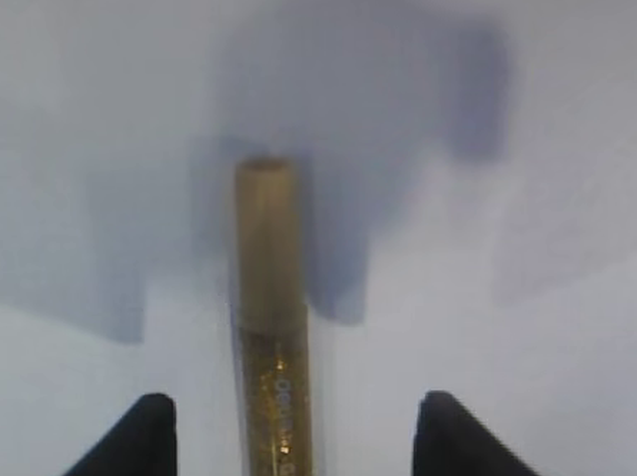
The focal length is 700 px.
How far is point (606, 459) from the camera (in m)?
0.169
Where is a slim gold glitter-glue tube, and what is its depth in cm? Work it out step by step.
Location: (271, 308)
Opposite edges: (244, 392), (309, 389)
Size in the image = sqrt((309 - 244)^2 + (392 - 389)^2) = 65 px
Physical size ≈ 1.4 cm
Distance from the camera = focal length * physical size / size in the image = 700 * 1.4 / 65 = 15.1 cm
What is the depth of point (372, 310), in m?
0.149
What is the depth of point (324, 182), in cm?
13.8
